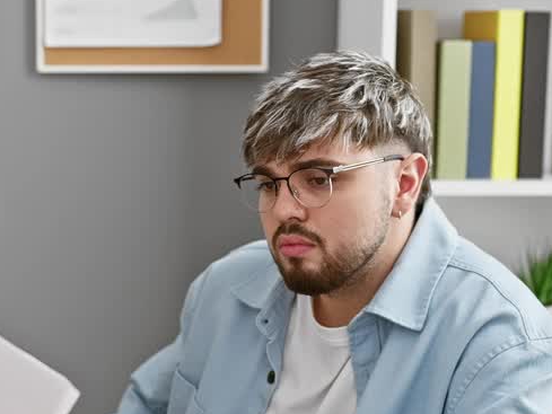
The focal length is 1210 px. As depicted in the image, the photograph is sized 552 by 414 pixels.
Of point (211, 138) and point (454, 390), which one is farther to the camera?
point (211, 138)

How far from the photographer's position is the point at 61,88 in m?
2.53

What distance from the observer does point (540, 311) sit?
4.94 feet

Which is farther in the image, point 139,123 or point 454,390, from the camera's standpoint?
point 139,123

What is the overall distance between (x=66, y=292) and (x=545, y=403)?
4.57ft

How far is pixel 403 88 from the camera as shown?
157 centimetres

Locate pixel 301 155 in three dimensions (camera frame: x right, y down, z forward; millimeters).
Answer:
(31, -64, 1495)

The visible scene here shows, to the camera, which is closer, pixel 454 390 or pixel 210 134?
pixel 454 390

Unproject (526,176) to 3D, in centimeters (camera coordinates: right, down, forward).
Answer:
(49, -6, 248)

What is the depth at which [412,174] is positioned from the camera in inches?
62.0

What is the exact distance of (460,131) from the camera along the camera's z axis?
2.42 meters

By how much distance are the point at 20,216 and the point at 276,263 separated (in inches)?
42.9

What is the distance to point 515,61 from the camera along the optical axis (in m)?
2.44

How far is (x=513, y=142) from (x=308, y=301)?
95 centimetres

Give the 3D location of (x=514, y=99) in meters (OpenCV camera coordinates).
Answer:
(0.46, -0.21, 2.45)

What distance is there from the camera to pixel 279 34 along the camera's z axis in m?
2.61

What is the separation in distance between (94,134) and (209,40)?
1.04 ft

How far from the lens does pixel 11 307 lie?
2564 millimetres

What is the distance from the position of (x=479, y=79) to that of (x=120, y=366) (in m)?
0.97

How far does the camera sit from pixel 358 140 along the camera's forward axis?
59.3 inches

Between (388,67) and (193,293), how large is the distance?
1.45 feet
